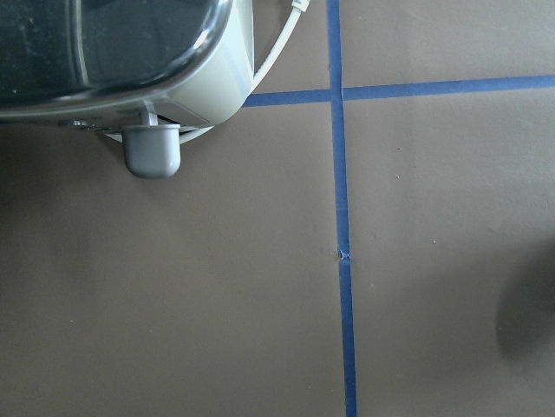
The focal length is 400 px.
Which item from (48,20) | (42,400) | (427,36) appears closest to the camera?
(48,20)

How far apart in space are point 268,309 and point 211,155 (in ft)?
0.457

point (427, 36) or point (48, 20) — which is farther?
point (427, 36)

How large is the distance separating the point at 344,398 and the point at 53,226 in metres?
0.292

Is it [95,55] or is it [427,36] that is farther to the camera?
[427,36]

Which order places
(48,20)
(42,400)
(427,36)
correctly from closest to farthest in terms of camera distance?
(48,20) < (427,36) < (42,400)

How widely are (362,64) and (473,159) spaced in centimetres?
12.1

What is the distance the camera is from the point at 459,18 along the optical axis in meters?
0.321

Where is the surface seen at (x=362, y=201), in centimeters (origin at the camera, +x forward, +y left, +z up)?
(33.8, -7.1, 0.7)

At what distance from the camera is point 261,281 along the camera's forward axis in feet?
1.133

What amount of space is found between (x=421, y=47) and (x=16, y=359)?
0.432 m

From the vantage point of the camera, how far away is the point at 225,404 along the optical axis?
358mm

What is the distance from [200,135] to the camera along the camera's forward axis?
0.329m

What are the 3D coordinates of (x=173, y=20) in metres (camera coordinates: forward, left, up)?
(0.145, 0.037, 0.068)

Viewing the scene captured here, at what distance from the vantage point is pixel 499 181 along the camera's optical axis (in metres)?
0.337

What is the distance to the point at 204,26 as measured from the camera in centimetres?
14.7

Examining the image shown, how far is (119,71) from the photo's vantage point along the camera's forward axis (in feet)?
0.481

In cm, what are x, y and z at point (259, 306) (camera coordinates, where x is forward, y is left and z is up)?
(34.8, 1.6, -8.2)

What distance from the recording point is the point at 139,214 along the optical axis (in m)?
0.337

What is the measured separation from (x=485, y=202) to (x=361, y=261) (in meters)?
0.115

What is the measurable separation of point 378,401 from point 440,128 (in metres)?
0.244

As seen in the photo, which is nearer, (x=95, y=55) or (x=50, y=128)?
(x=95, y=55)

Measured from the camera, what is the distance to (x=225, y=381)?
1.166ft
